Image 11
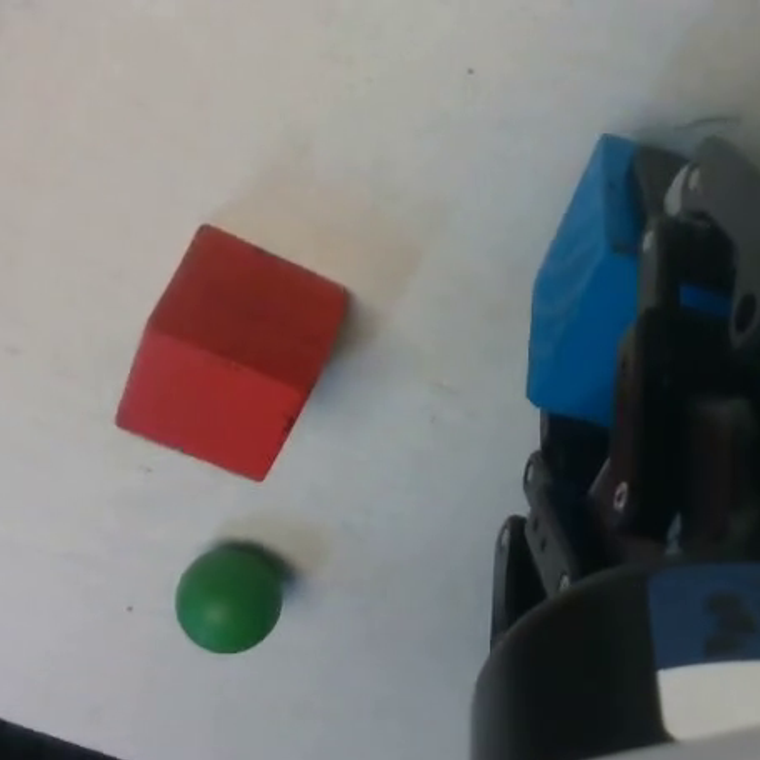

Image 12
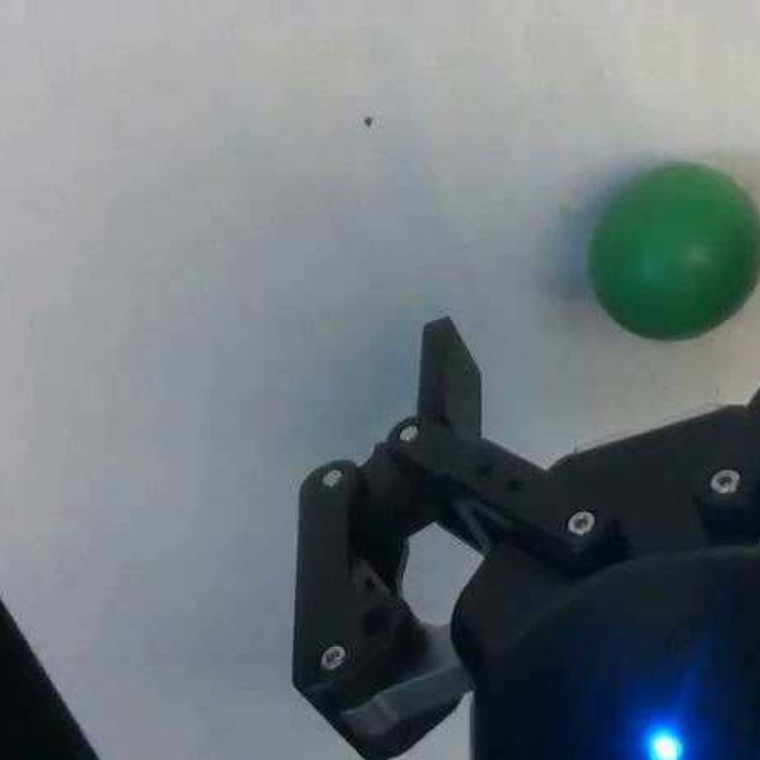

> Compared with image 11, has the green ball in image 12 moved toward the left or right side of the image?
right
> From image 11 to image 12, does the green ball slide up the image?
yes
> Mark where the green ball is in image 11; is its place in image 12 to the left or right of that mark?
right
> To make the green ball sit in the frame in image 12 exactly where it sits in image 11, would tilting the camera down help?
no
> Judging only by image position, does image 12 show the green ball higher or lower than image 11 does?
higher
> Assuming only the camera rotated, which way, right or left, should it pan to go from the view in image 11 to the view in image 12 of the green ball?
left
